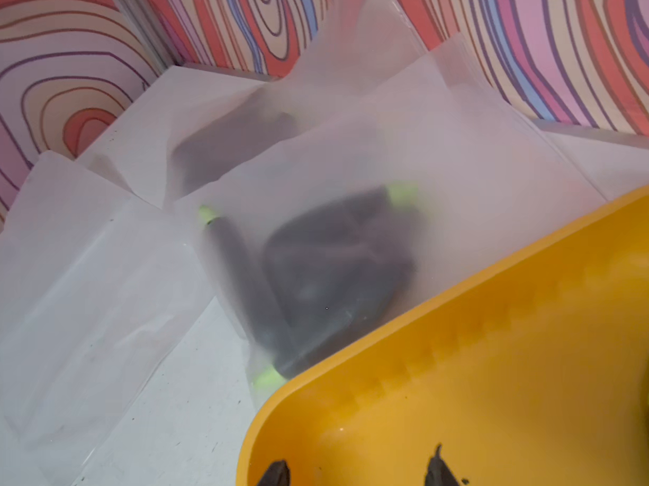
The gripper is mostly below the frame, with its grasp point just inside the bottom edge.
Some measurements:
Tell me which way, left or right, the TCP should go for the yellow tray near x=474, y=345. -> right
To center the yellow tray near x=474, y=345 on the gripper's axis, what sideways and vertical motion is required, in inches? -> 3.4 right, then 3.1 down
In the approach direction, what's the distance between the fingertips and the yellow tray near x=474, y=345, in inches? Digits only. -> 6.4
